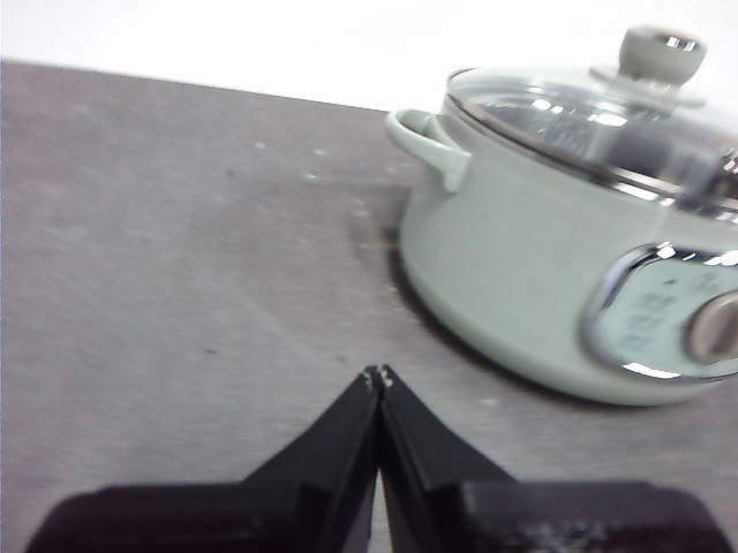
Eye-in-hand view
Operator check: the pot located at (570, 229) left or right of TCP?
Right

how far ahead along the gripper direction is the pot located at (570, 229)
0.13 m

